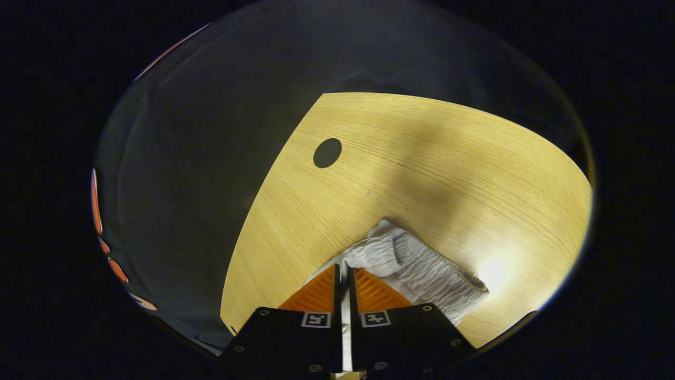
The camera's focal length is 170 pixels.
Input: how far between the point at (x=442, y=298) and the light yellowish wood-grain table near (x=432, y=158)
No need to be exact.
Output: Around 0.16 m, point to point.
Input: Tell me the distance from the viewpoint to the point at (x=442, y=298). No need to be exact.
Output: Around 0.10 m.
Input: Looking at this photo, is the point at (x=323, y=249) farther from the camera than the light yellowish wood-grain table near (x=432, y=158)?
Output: Yes
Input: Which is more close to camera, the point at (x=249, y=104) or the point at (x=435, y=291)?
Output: The point at (x=435, y=291) is closer.
